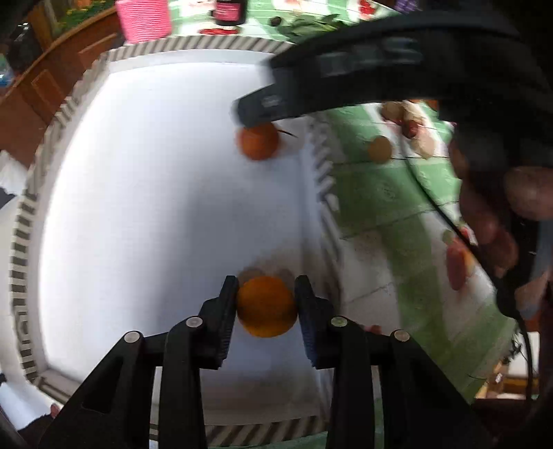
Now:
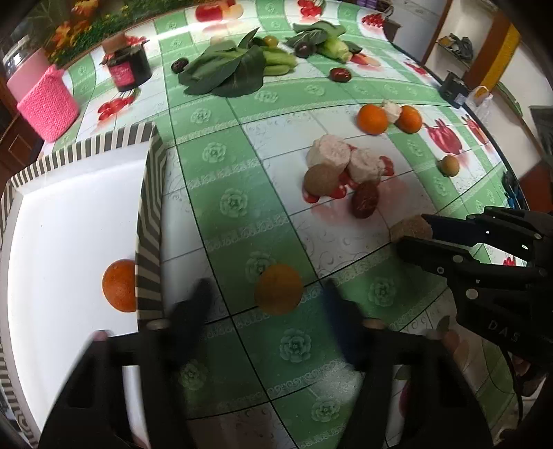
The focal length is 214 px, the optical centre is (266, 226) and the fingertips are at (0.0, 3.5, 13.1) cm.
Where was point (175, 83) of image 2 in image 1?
[274, 32]
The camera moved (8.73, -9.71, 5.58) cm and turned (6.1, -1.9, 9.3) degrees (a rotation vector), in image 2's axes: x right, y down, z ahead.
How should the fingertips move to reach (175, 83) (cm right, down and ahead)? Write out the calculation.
Match in image 1: (274, 32)
Lens distortion: too large to triangulate
Depth by eye ≈ 20.3 cm
Right of the camera ≈ -11.3 cm
Down from the camera ≈ -17.8 cm
From the fingertips = (right, down, depth) - fingertips = (-11.3, -17.8, 20.3) - (0.0, 3.5, 13.1) = (-11.3, -21.3, 7.2) cm
If I closed now, would that point be between the fingertips? no
